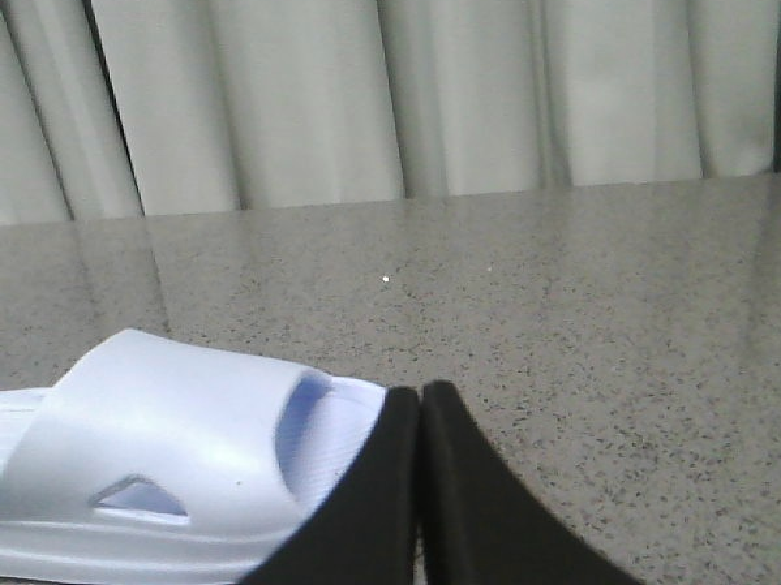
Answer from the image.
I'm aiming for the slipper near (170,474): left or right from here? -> left
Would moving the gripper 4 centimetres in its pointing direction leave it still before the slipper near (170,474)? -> yes
